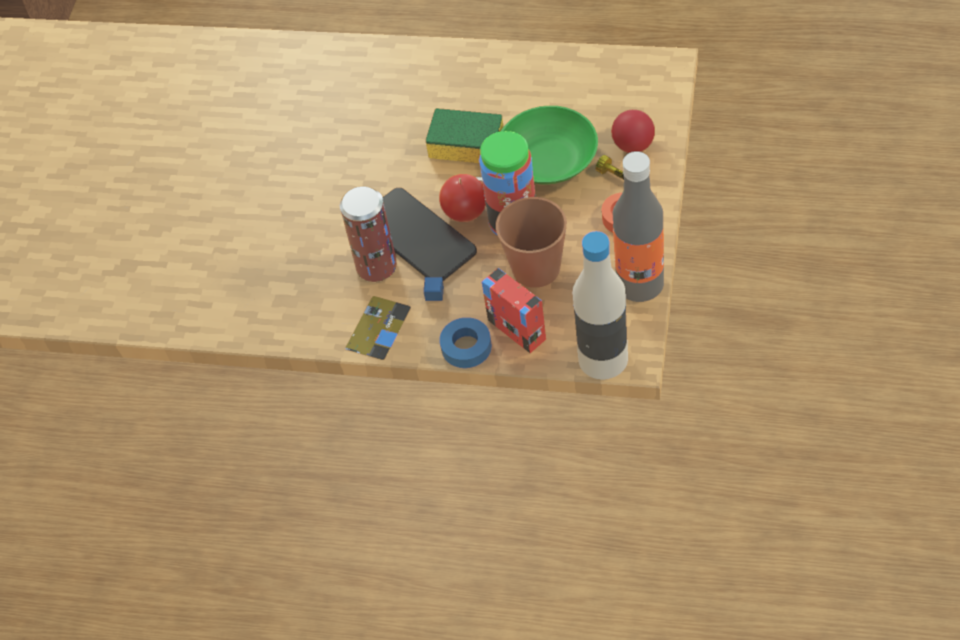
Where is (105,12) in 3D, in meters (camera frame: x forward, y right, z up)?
(3.822, -0.851, 0.699)

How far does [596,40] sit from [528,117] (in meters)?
1.44

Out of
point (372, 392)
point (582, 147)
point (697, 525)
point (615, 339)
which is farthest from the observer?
point (372, 392)

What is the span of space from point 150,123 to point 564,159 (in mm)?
584

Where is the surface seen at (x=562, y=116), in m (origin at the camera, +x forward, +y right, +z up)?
(2.239, 0.110, 0.271)

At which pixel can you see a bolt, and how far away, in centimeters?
(607, 167), 219.0 centimeters

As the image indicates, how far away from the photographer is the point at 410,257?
7.038ft

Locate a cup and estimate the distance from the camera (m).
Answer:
(533,233), 2.119 m

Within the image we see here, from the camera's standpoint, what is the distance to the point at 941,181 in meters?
3.31

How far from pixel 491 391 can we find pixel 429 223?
99.5 centimetres

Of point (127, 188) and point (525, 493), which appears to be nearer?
point (127, 188)

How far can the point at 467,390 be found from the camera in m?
3.14

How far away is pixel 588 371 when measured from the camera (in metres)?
2.02

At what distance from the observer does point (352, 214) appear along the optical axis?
6.666 feet

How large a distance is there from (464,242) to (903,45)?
5.642 feet

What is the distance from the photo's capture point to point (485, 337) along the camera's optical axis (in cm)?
204.9

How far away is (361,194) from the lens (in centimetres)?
204.9

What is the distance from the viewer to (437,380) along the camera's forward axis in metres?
2.07

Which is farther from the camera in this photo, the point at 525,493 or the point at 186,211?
the point at 525,493
